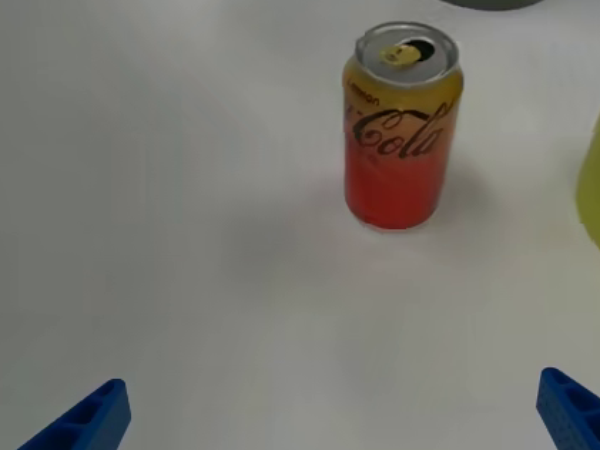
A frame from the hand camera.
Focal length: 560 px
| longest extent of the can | 12.7 centimetres |
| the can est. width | 6.1 centimetres |
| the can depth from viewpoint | 29.2 centimetres |
